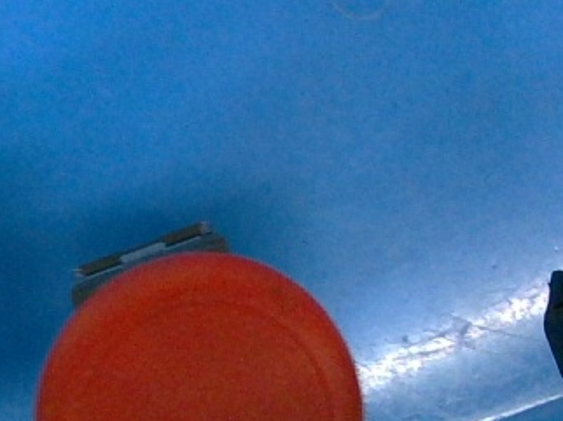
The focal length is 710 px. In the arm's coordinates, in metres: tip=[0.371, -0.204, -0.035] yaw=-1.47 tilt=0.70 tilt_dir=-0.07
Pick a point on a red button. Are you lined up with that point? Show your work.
Red button: at (200, 402)
Spot straight below the gripper: (269, 312)
Gap right in the image ≈ -0.012 m
Gap up in the image ≈ -0.008 m
Image right, in the arm's axes = (cos(yaw), sin(yaw)) = (cos(-1.47), sin(-1.47)) = (0.101, -0.995)
Image up, in the arm's axes = (-sin(yaw), cos(yaw)) = (0.995, 0.101)
Move = gap right * image right + gap up * image up = -0.012 * (0.101, -0.995) + (-0.008) * (0.995, 0.101) = (-0.009, 0.011) m
Goal = tip + move = (0.371, -0.204) + (-0.009, 0.011) = (0.362, -0.193) m
Length of the move = sqrt((-0.009)^2 + 0.011^2) = 0.014 m
Lined up (within 0.02 m)? 0.014 < 0.02, so yes
